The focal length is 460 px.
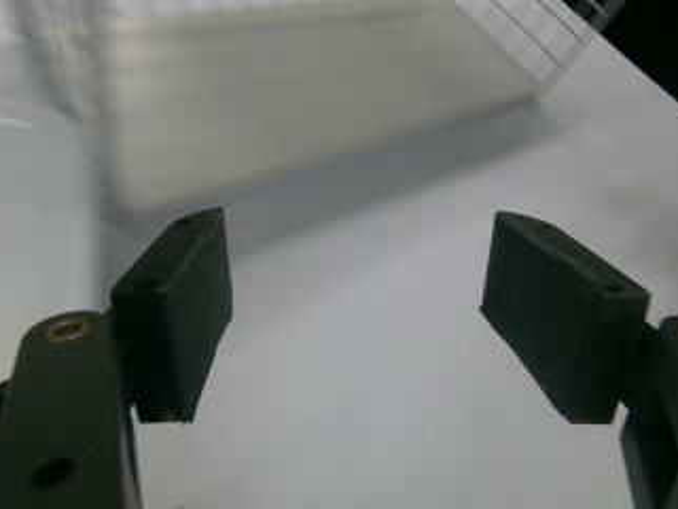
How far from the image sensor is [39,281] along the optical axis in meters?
0.209

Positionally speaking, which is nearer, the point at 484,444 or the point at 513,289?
the point at 513,289

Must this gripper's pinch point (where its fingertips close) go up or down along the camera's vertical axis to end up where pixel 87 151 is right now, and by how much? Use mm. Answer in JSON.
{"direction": "up", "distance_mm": 52}

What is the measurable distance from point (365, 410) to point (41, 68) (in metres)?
0.275

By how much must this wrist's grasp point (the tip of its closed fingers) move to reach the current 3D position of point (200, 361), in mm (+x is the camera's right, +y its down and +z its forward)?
(-30, 26, -18)

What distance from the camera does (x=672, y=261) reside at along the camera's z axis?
1.236 feet

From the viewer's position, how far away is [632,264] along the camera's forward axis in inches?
14.11

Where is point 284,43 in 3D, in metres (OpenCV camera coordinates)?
(-0.041, -0.159, 0.344)

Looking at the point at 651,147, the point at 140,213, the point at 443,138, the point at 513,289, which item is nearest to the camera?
the point at 513,289

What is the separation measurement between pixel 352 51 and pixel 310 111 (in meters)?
0.089

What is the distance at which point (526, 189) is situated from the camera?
14.40 inches

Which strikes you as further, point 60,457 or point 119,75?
point 119,75

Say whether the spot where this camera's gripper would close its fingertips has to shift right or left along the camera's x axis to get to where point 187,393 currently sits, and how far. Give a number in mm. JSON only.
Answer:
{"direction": "left", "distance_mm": 30}

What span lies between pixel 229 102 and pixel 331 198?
89mm

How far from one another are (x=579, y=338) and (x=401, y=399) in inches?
6.60

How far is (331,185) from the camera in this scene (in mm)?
300

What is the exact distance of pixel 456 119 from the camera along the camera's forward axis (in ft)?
1.223

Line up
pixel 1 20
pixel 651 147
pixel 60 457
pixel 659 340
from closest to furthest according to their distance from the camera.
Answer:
pixel 60 457 → pixel 659 340 → pixel 1 20 → pixel 651 147

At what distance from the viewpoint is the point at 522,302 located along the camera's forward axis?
9.7 centimetres

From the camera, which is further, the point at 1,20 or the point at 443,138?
the point at 443,138

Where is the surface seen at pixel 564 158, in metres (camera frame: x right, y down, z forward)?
(0.199, -0.085, 0.408)

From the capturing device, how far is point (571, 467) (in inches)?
9.71

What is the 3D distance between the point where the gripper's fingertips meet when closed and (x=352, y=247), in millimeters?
172

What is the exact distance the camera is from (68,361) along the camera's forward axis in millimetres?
65

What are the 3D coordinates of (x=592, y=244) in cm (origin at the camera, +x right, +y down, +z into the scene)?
(19.4, -0.7, 35.6)

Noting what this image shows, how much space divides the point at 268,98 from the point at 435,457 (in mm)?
239

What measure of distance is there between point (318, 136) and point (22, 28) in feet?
0.643
